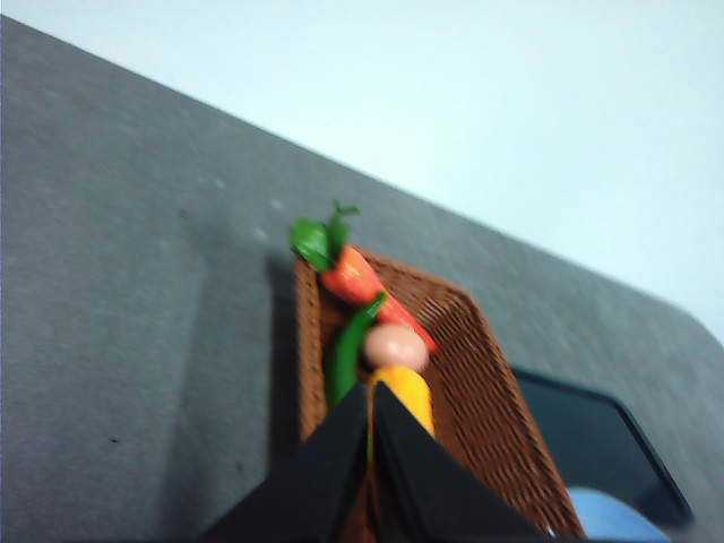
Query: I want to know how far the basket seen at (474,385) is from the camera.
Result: Approximately 45.3 centimeters
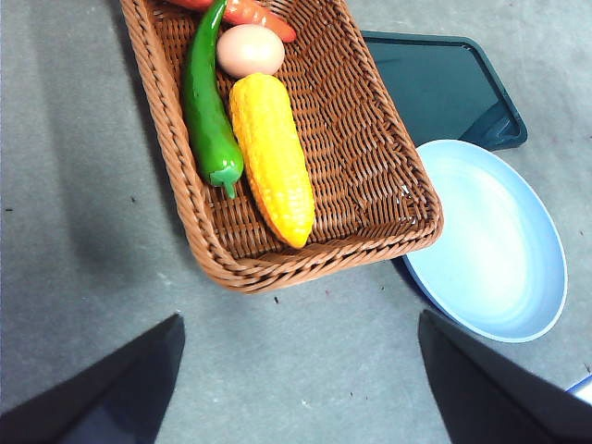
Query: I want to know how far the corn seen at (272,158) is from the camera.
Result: Approximately 29.8 centimeters
